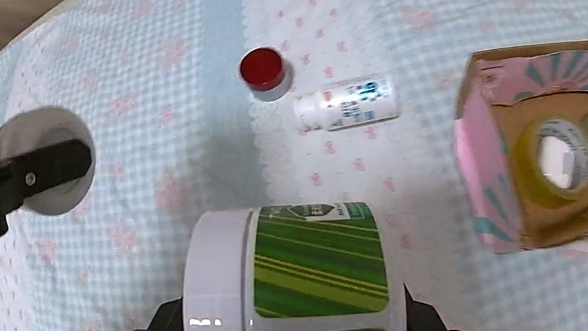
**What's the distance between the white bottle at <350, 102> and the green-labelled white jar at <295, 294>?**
roughly 27.7 centimetres

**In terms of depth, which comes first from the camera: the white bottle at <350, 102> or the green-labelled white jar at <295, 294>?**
the green-labelled white jar

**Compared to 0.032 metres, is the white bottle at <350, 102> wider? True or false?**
true

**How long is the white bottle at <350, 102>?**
roughly 10.3 centimetres

